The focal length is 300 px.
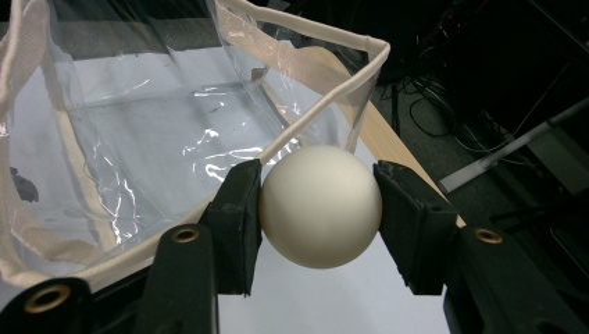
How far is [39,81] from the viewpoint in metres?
0.322

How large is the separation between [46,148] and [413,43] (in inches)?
62.70

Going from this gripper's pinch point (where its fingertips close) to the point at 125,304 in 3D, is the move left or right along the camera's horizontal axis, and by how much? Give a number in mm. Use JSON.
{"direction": "left", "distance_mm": 44}

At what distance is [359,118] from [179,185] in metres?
0.193

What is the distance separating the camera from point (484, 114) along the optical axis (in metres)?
1.707

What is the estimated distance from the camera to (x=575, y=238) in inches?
33.82

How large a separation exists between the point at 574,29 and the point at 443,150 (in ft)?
2.546

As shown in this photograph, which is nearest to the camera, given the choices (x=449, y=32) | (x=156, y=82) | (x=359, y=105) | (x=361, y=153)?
(x=359, y=105)

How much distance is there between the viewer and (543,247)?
51.73 inches

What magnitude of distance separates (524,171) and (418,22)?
1007 mm

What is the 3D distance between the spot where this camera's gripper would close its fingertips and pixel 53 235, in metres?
0.133

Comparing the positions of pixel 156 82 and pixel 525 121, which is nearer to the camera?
pixel 156 82

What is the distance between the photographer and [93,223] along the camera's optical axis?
270 millimetres

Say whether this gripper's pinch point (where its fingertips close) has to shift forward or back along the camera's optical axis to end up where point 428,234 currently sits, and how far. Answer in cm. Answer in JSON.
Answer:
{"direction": "back", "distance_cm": 4.3}

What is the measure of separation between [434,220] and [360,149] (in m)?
0.371

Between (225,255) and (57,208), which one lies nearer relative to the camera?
(225,255)

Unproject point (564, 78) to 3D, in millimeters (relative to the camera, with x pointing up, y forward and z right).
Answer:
(380, 1298, 1171)

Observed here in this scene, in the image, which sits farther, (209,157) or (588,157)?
(588,157)

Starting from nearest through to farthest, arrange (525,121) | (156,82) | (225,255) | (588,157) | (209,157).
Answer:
1. (225,255)
2. (209,157)
3. (156,82)
4. (588,157)
5. (525,121)

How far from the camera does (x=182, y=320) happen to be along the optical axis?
4.6 centimetres

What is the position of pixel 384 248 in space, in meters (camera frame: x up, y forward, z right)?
(-0.097, 0.358, 0.107)

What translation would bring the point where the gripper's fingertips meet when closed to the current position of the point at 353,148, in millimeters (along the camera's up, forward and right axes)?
(25, 185, 50)

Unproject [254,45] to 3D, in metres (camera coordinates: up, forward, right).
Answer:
(0.115, 0.286, -0.037)

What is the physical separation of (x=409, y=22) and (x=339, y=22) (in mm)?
319

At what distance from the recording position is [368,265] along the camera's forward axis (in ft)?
1.115

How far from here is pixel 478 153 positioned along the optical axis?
1574 mm

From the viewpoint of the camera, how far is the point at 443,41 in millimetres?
1694
